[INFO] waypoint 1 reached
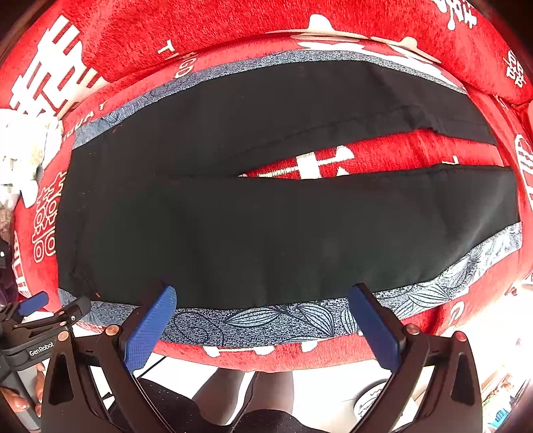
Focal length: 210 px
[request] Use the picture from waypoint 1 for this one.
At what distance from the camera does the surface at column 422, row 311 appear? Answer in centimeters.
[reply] approx. 14.9 centimeters
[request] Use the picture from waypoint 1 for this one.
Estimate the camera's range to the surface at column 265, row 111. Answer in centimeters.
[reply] approx. 19.5 centimeters
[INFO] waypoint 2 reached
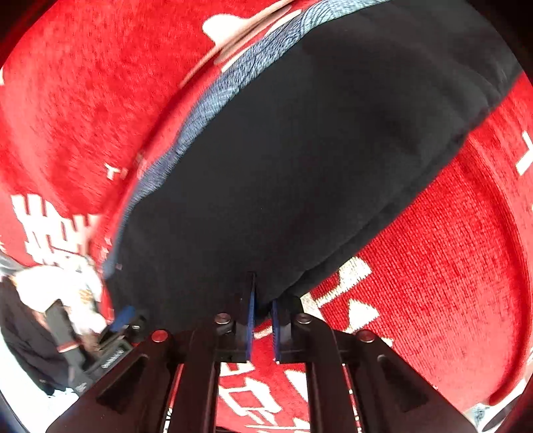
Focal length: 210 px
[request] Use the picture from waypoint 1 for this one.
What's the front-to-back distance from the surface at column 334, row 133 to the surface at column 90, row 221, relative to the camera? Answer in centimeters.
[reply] approx. 3.4 centimeters
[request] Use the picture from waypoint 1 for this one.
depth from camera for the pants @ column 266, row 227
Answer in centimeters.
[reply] approx. 17.1 centimeters
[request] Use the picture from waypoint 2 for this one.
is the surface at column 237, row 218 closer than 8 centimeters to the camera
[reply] no
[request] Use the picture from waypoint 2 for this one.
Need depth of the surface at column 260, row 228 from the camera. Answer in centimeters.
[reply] approx. 14.4 centimeters
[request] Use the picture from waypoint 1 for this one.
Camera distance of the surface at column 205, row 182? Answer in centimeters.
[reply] approx. 19.2 centimeters
